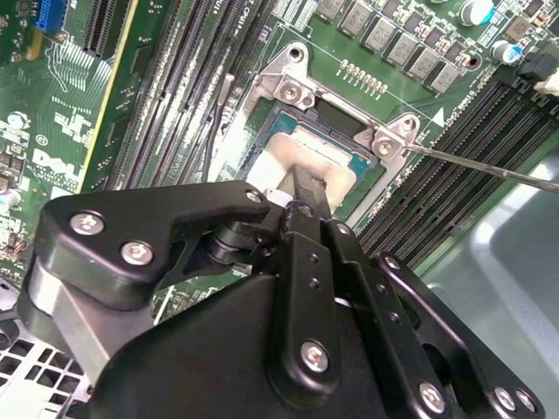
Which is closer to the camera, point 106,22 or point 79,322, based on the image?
point 79,322

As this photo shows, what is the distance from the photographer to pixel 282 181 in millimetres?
154

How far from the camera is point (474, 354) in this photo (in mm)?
92

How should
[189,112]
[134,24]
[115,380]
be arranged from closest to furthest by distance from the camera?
[115,380]
[134,24]
[189,112]

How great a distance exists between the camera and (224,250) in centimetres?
10.8

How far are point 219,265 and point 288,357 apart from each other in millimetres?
54

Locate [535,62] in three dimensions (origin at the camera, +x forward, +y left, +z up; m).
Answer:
(0.120, -0.091, 0.051)

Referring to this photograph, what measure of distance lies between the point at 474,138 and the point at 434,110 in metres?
0.023

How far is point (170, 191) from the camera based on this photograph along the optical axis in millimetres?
94

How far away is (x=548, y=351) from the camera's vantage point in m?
0.122

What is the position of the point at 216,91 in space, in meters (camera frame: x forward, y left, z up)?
(0.142, 0.026, 0.048)

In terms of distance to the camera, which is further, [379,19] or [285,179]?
[285,179]

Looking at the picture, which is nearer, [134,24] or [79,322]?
[79,322]

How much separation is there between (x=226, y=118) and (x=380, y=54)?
0.220 ft

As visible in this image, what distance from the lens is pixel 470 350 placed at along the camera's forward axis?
0.306 feet

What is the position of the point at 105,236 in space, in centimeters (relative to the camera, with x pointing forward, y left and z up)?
(6.8, 3.4, -0.6)

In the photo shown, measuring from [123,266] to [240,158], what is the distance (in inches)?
3.89

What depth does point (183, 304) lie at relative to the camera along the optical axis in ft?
0.684

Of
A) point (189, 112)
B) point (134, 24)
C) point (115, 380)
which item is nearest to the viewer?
point (115, 380)

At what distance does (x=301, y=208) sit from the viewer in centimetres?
12.3

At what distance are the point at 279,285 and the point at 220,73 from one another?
0.310 ft

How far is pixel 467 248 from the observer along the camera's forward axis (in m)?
0.174

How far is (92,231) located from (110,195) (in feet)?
0.046
